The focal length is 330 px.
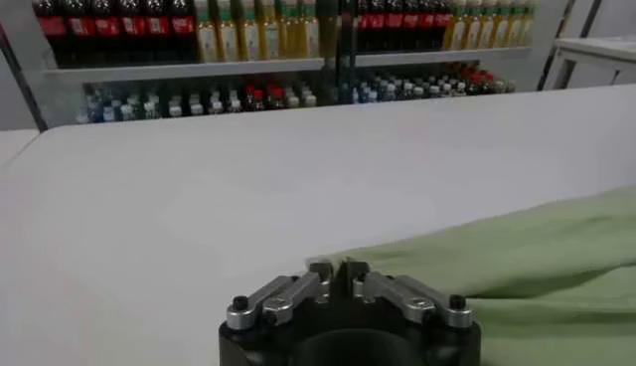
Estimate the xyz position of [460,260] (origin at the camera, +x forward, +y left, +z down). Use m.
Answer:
(0.277, -0.120, 0.064)

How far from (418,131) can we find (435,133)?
26 millimetres

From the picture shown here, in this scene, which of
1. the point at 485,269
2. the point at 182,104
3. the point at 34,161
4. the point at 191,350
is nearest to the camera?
the point at 191,350

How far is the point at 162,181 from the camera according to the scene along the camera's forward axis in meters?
0.37

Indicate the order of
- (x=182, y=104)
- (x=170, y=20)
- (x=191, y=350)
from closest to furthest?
(x=191, y=350) < (x=170, y=20) < (x=182, y=104)

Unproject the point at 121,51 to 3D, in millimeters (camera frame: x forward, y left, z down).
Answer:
(1032, 634, -425)

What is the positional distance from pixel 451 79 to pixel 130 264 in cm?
164.6

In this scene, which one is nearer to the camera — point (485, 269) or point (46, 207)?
point (485, 269)

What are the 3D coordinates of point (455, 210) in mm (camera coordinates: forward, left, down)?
(346, -145, 28)

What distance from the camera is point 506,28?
1.40 meters

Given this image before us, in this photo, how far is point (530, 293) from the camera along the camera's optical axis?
26.2 cm

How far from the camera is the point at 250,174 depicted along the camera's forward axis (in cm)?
38.7

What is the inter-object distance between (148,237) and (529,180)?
0.43 metres

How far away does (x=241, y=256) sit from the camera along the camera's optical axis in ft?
0.94

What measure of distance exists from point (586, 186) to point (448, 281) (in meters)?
0.27

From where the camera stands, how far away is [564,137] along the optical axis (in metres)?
0.50

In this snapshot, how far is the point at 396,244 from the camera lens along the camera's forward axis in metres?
0.29

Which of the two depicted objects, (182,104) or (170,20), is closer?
(170,20)

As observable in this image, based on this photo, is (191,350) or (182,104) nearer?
(191,350)

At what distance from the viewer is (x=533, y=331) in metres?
0.23

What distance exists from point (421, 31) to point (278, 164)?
1.16 metres

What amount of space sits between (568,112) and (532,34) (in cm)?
113.4

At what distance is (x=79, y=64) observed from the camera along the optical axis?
1014 millimetres
